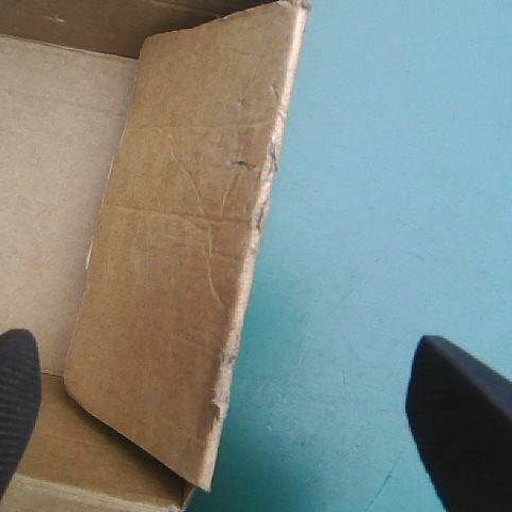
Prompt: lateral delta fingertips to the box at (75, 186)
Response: Left by 8.0 cm

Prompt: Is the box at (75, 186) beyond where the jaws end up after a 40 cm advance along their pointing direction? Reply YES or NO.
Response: NO

